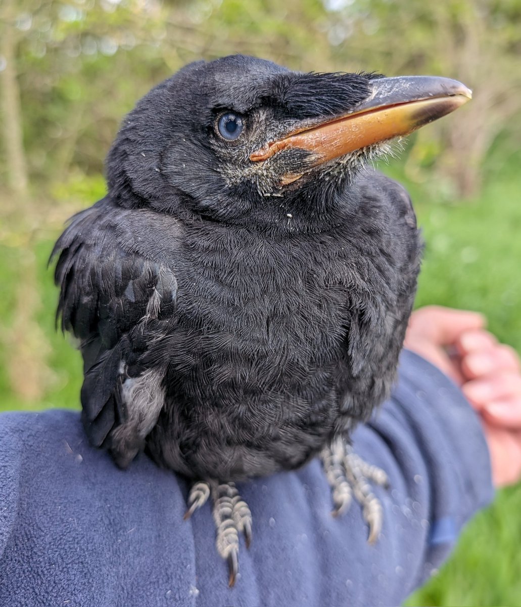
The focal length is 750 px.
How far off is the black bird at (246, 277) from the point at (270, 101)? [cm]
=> 7.1 cm
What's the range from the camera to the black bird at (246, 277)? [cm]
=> 29.7 cm
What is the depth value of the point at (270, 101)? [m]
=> 0.299 m
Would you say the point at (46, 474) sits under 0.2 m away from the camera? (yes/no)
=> no
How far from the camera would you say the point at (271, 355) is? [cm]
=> 29.5 cm
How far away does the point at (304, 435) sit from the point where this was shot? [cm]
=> 32.1 cm
